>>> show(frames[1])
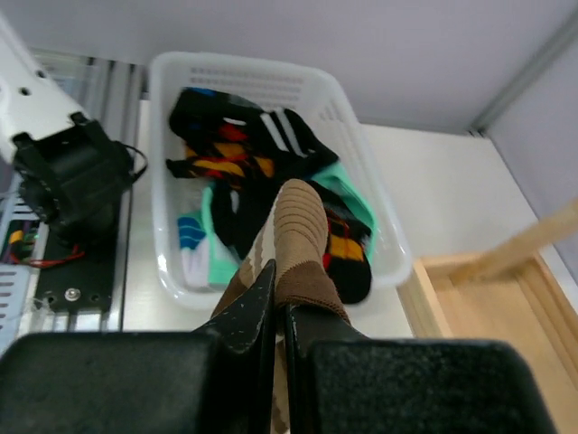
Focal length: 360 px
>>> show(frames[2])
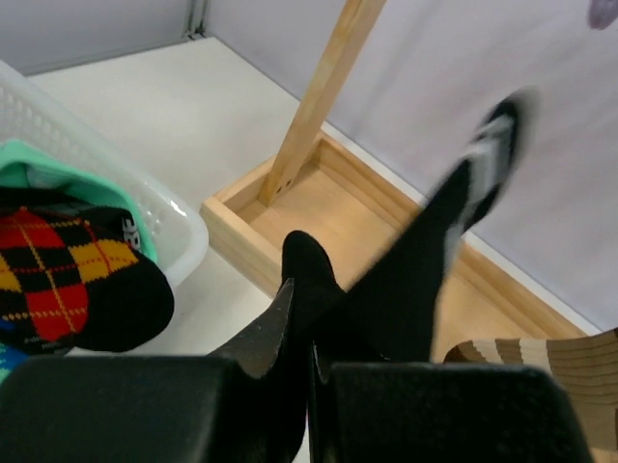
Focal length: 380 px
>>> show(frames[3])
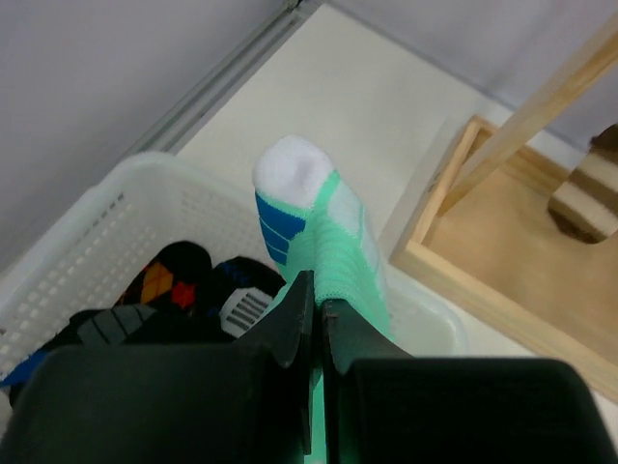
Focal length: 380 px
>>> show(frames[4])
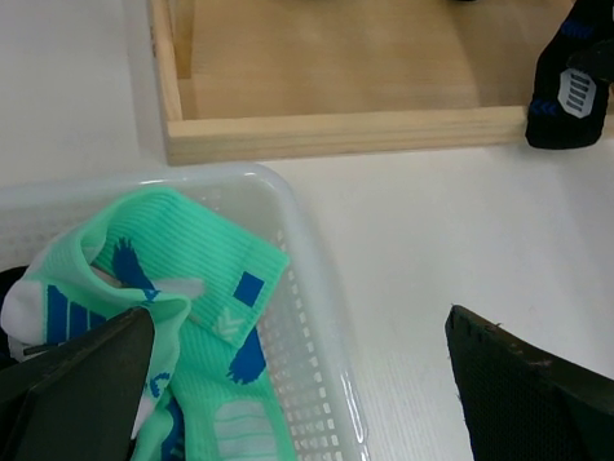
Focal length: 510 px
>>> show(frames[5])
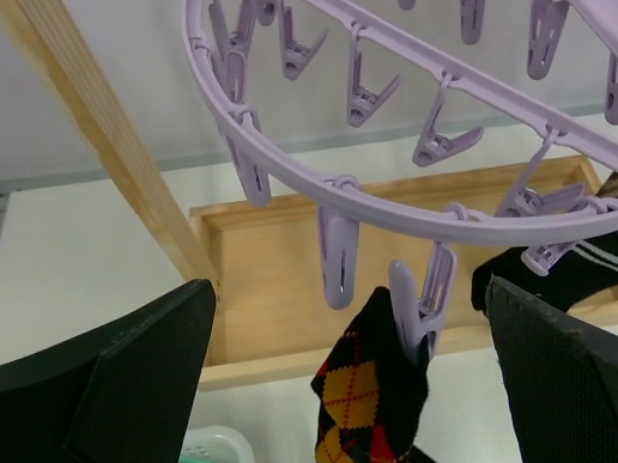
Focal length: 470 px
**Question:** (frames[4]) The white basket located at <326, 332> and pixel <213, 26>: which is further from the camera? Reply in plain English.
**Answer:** Ranking the white basket located at <326, 332> and pixel <213, 26> by depth, the farther comes out as pixel <213, 26>.

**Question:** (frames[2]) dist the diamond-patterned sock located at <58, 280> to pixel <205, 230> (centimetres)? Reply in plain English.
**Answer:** Measured in 3D, the distance from the diamond-patterned sock located at <58, 280> to pixel <205, 230> is 10.2 centimeters.

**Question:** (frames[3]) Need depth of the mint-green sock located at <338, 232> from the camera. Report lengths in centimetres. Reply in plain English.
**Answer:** The distance between the lens and the mint-green sock located at <338, 232> is 14.9 centimeters.

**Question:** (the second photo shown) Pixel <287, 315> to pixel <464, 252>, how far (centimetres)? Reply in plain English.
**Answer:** As the crow flies, pixel <287, 315> to pixel <464, 252> is 45.6 centimeters.

